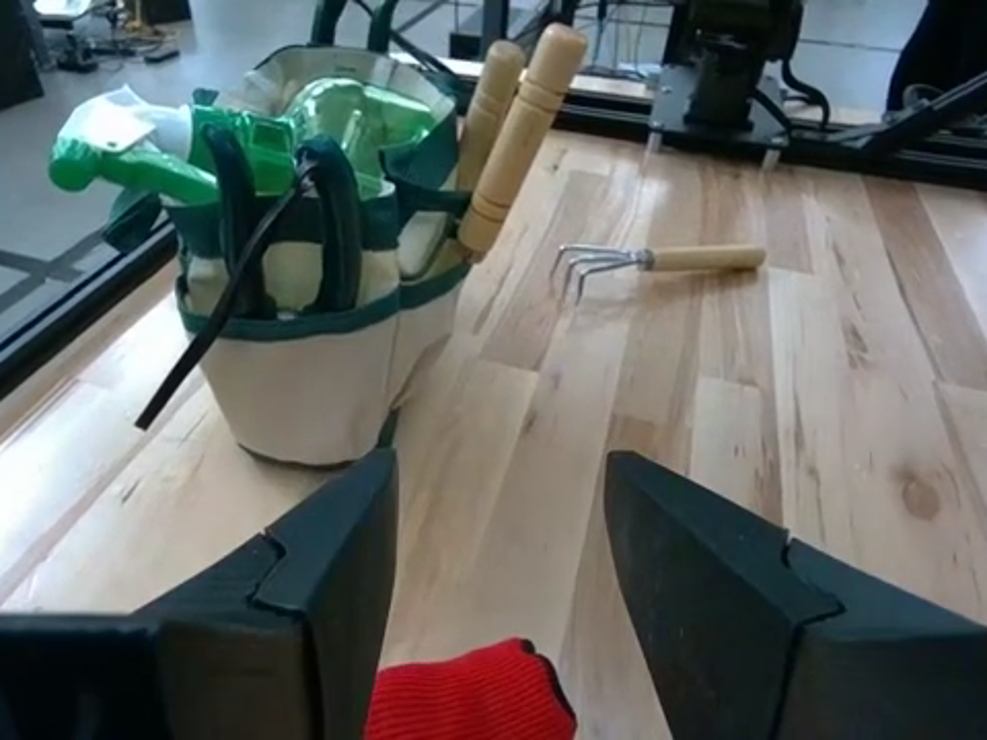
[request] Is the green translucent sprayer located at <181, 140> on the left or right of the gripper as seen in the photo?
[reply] That's left.
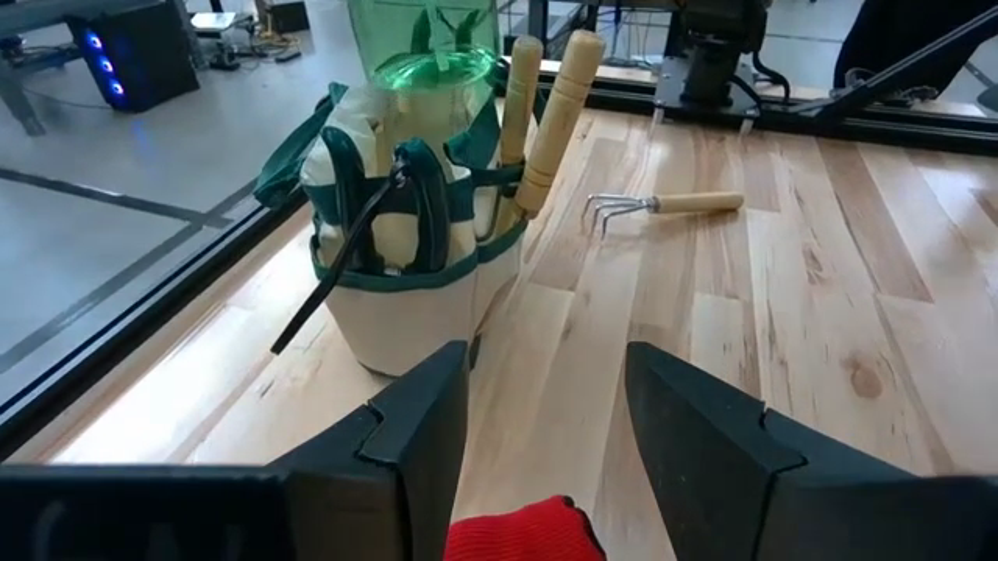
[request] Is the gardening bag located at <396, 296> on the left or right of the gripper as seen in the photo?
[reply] That's left.
